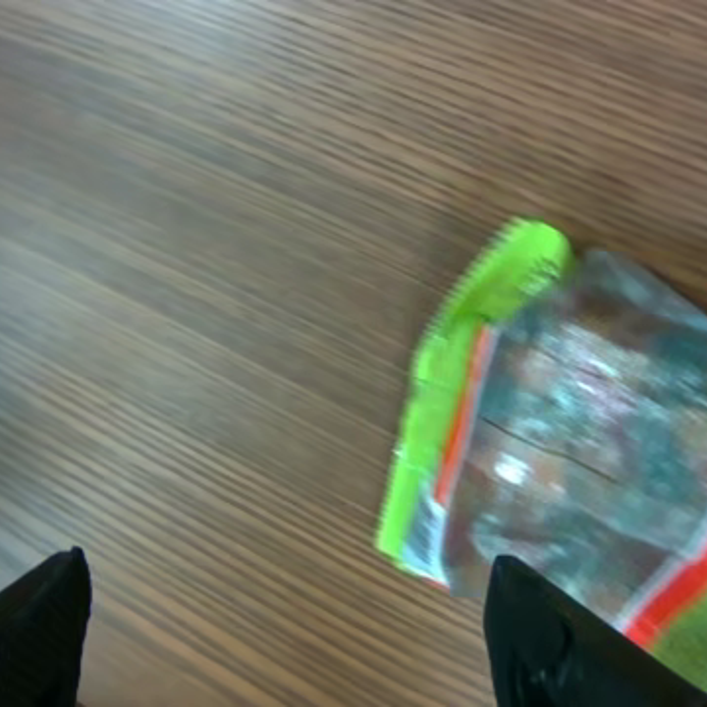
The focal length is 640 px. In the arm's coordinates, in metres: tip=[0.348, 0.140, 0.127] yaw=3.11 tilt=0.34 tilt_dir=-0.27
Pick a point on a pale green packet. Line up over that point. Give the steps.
Pale green packet: at (521, 264)
Going straight down, the gripper lands at: (423, 322)
Error right in the image ≈ 0.029 m
Error up in the image ≈ 0.028 m
Image right, in the arm's axes = (cos(yaw), sin(yaw)) = (cos(3.11), sin(3.11)) = (-1.000, 0.032)
Image up, in the arm's axes = (-sin(yaw), cos(yaw)) = (-0.032, -1.000)
Move = error right × image right + error up × image up = 0.029 × (-1.000, 0.032) + 0.028 × (-0.032, -1.000) = (-0.030, -0.027) m
Target = tip + move = (0.348, 0.140) + (-0.030, -0.027) = (0.318, 0.113) m
Length of the move = √((-0.030)² + (-0.027)²) = 0.040 m
Lined up already (within 0.02 m)? 0.040 ≥ 0.02, so no
